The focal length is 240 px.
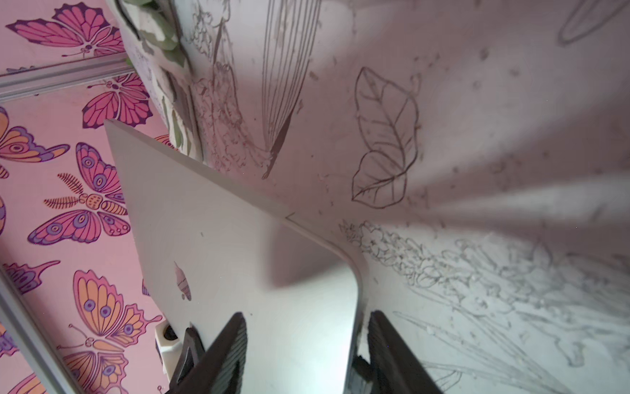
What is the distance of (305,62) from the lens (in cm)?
11.7

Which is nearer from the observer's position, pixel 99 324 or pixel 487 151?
pixel 487 151

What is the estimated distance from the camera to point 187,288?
196 mm

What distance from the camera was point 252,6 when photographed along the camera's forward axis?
0.128m

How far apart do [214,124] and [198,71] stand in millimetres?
53

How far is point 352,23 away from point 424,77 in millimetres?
34

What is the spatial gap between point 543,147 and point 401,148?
4.2 cm

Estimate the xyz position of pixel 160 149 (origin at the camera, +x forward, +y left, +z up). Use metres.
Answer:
(0.153, 0.101, 0.029)

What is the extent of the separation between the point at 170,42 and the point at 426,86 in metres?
0.239

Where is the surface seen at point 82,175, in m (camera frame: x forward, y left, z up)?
(0.526, 0.527, 0.046)

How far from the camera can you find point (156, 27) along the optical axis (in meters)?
0.198

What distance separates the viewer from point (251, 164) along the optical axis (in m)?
0.235

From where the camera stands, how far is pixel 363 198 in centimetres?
13.1

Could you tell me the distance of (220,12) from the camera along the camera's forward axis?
15.5cm

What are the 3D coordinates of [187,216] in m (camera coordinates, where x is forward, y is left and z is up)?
(0.150, 0.081, -0.011)

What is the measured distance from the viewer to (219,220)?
12.3 centimetres

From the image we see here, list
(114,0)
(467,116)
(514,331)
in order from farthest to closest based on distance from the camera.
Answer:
(114,0), (514,331), (467,116)

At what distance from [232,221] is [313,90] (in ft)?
0.239

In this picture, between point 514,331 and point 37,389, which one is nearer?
point 514,331

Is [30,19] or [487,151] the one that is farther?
[30,19]

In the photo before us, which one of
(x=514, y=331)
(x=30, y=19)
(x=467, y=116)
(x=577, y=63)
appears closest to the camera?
(x=577, y=63)

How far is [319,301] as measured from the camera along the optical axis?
0.091 meters

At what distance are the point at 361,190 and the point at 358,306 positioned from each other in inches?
2.43
